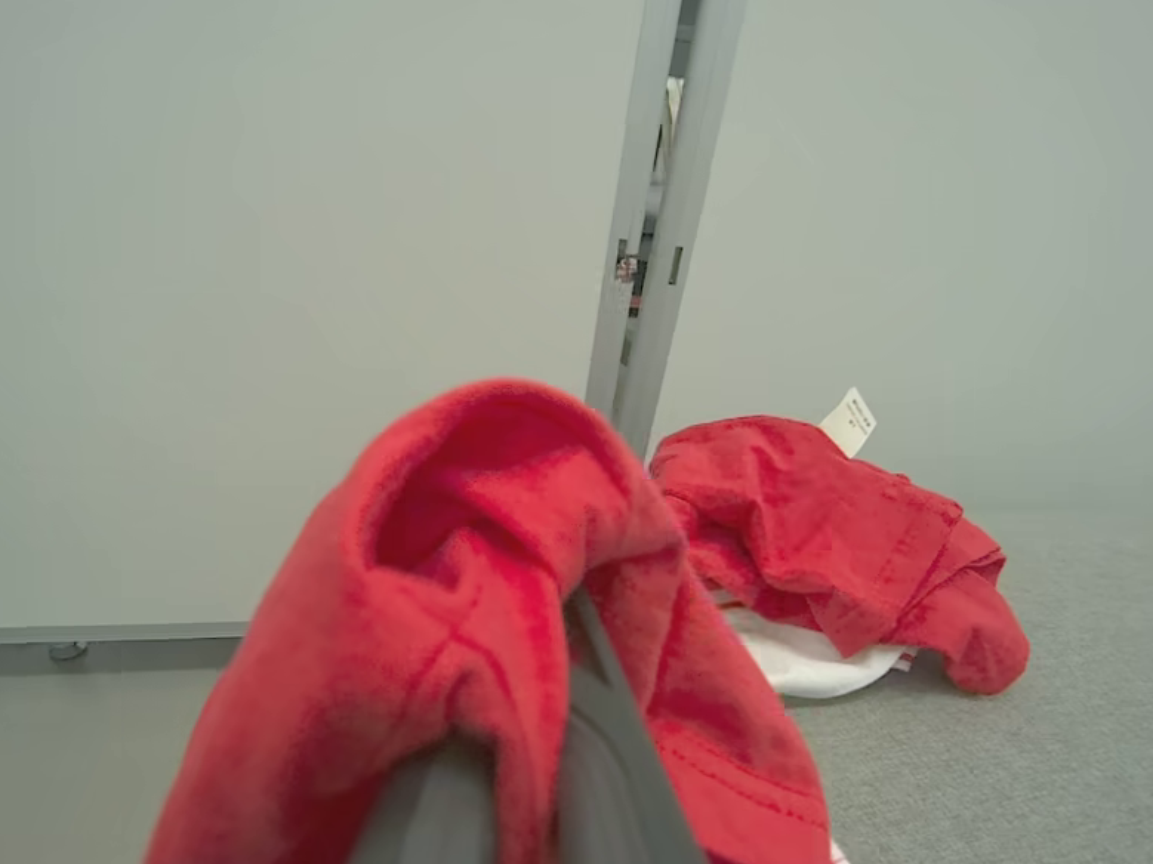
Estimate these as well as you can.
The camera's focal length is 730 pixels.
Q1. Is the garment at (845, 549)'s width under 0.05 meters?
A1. no

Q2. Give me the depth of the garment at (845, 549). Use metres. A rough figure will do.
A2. approx. 0.35 meters

